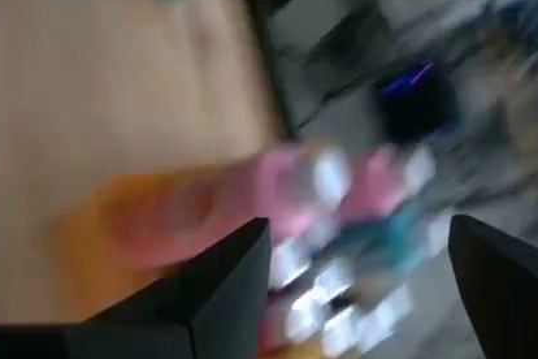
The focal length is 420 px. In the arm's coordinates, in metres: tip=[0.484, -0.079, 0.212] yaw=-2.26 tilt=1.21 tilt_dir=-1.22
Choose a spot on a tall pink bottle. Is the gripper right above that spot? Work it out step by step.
Tall pink bottle: pixel (289, 182)
Spot straight below the gripper: (12, 329)
Gap right in the image ≈ 0.046 m
Gap up in the image ≈ 0.062 m
Image right, in the arm's axes = (cos(yaw), sin(yaw)) = (cos(-2.26), sin(-2.26)) = (-0.636, -0.772)
Image up, in the arm's axes = (-sin(yaw), cos(yaw)) = (0.772, -0.636)
Move = gap right × image right + gap up × image up = 0.046 × (-0.636, -0.772) + 0.062 × (0.772, -0.636) = (0.019, -0.075) m
Target = tip + move = (0.484, -0.079) + (0.019, -0.075) = (0.503, -0.154) m
Distance to move = √(0.019² + (-0.075)²) = 0.077 m
Lined up (within 0.02 m)? 0.077 ≥ 0.02, so no
